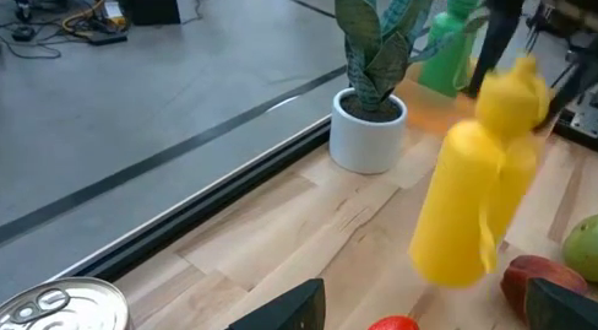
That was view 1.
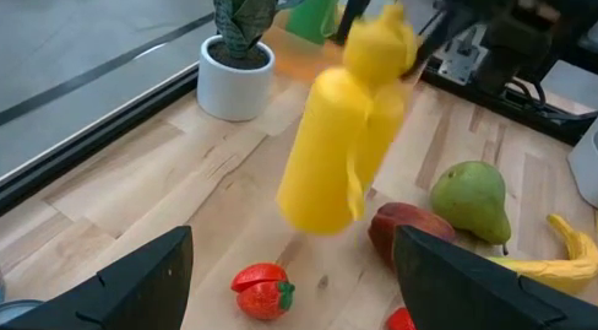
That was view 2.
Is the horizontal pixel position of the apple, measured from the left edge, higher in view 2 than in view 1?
No
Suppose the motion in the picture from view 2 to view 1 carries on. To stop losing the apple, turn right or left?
Right
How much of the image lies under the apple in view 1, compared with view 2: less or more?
Less
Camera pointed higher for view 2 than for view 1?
No
